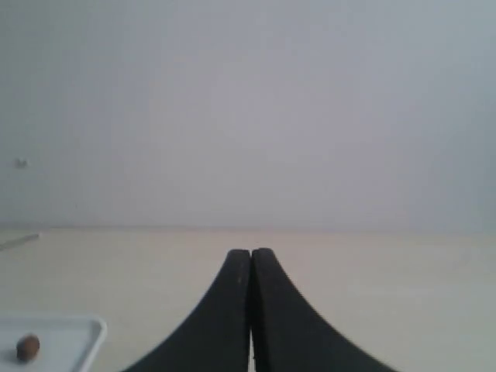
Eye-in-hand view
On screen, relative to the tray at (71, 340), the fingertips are higher.
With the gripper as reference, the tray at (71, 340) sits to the left.
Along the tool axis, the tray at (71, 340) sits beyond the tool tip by 26 centimetres.
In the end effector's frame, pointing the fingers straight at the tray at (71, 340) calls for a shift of 20 centimetres left and 27 centimetres down.
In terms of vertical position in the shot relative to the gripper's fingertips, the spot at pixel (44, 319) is further down.
